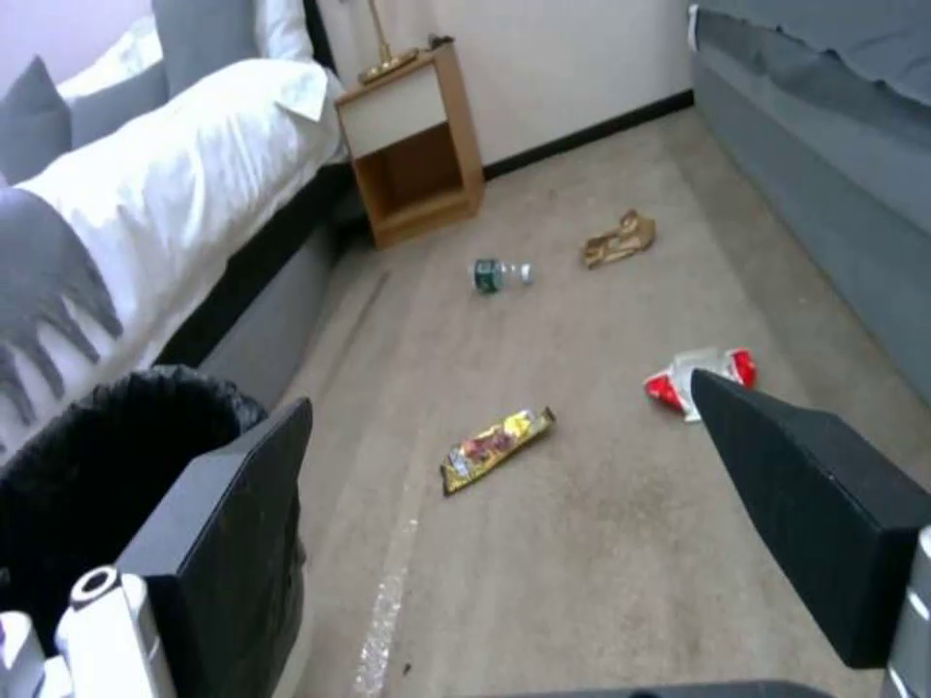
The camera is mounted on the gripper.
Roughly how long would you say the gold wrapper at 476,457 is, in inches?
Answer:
8.0 inches
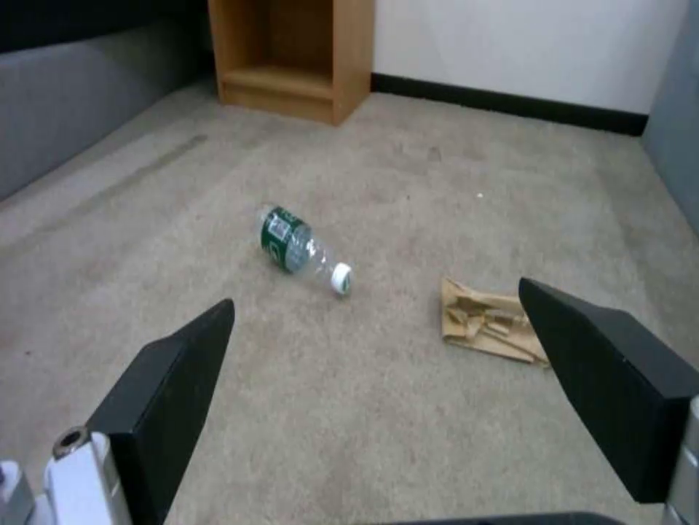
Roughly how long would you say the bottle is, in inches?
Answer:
6.7 inches
